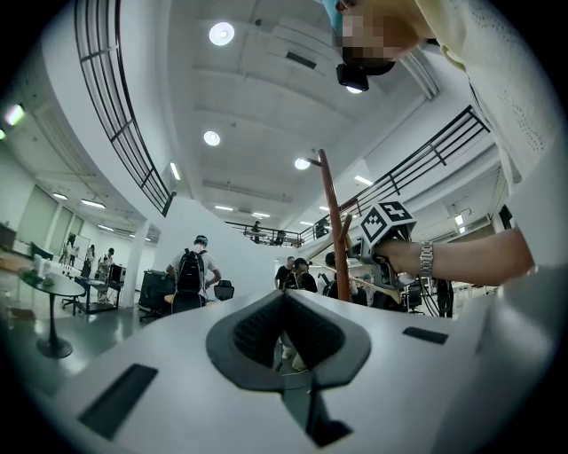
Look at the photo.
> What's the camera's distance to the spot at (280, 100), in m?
The spot at (280, 100) sits about 3.404m away.
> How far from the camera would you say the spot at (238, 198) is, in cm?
Estimated at 756.2cm.
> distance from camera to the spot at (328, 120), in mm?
Close to 3894mm.
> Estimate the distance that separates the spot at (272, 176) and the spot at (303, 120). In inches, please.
I'd say 115.5in.
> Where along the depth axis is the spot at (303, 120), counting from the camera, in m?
The spot at (303, 120) sits about 3.975m away.
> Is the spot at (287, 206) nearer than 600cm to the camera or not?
No
